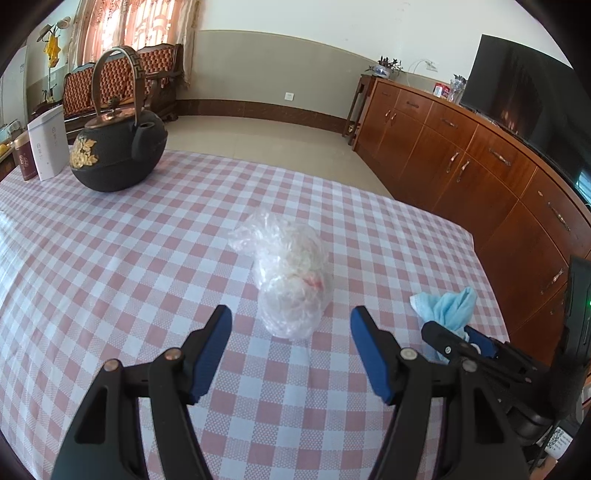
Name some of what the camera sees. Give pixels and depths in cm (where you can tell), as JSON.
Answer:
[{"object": "pink-and-white checked tablecloth", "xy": [129, 259], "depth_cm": 16.7}, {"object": "clear plastic bag", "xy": [290, 281]}, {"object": "white box", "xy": [47, 146]}]

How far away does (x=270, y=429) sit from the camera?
10.5cm

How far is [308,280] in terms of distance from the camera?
0.440 feet

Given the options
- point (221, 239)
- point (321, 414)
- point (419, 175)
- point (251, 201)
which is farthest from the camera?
point (419, 175)

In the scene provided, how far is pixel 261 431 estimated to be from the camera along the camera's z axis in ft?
0.339

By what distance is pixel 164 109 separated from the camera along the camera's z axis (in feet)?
4.868

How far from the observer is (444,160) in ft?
2.955

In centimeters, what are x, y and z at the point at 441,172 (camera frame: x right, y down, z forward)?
(80.8, -41.6, 93.6)

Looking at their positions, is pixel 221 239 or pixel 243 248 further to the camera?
pixel 221 239

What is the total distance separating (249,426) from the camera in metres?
0.104

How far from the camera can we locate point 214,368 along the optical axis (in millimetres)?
83

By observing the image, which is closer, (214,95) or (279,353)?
(279,353)

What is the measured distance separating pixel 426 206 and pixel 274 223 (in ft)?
4.024

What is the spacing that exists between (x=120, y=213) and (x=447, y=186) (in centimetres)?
125.5

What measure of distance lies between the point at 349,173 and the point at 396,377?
5.263ft

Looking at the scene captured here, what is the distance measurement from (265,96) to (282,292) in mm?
2413

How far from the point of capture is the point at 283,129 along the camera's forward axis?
6.435 ft

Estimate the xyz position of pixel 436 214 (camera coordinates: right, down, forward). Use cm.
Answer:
(78.4, -19.7, 100.2)
